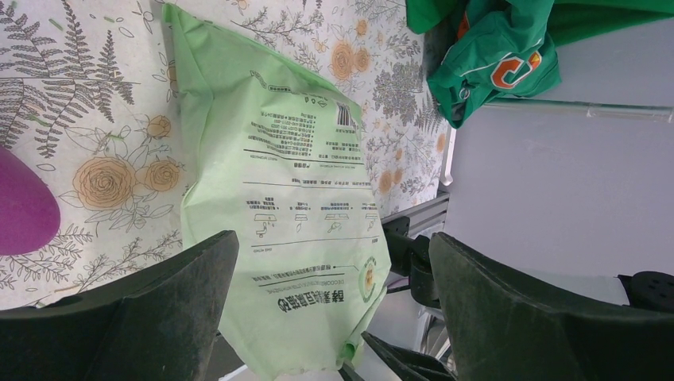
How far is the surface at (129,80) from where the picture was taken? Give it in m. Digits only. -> 0.245
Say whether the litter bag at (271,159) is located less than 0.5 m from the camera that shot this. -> yes
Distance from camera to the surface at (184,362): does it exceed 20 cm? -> no
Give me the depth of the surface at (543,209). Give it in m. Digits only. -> 0.701
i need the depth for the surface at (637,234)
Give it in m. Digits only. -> 0.609
